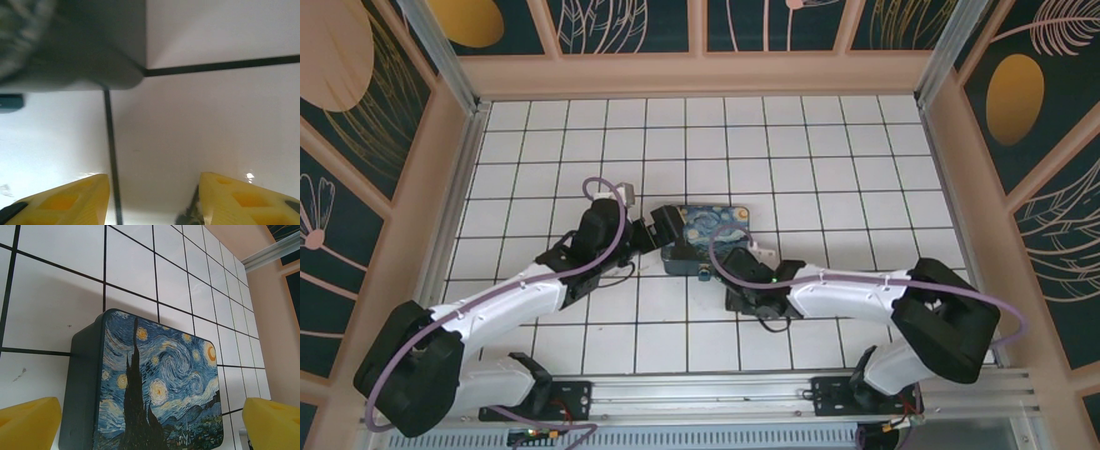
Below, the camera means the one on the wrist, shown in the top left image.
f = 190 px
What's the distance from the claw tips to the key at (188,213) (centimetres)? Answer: 2.7 cm
